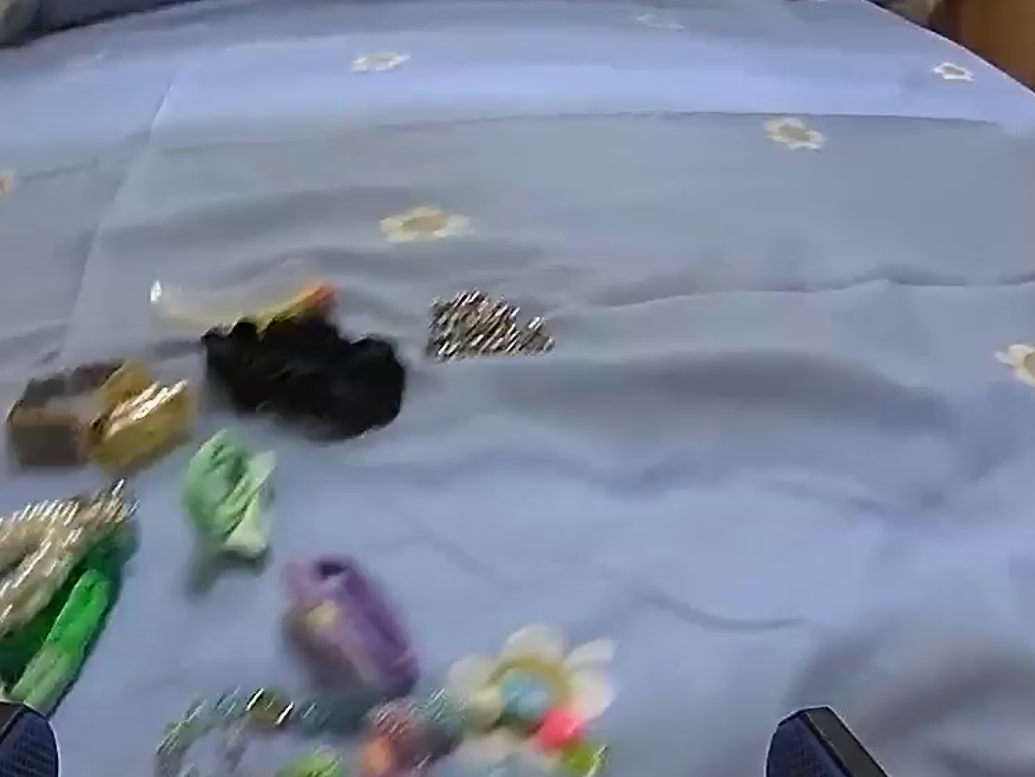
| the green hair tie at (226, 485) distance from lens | 29 cm |
